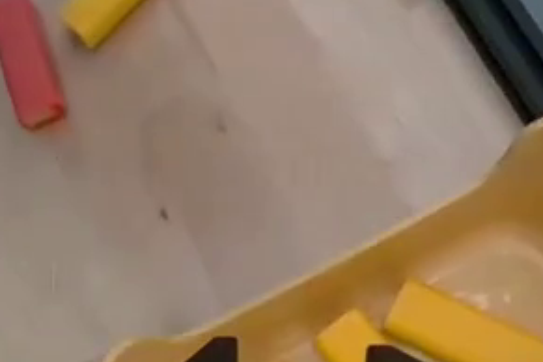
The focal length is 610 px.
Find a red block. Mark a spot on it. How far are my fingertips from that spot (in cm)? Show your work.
Where the fingertips would meet: at (304, 361), depth ≈ 10.9 cm
Red block: at (15, 27), depth ≈ 31.6 cm
Forward = object depth − fingertip depth = 31.6 − 10.9 = 20.7 cm
Right of the fingertips ≈ -13.1 cm
Down from the fingertips ≈ -13.9 cm
Distance = √(forward² + right² + down²) = √(20.7² + (-13.1)² + (-13.9)²) = 28.2 cm
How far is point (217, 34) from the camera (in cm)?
31.1
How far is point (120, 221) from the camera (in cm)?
29.8
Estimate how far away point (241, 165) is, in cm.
29.4
